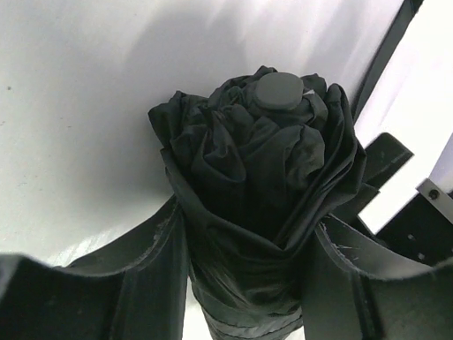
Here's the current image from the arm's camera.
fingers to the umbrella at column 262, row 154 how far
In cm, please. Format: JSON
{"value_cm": 5.2}
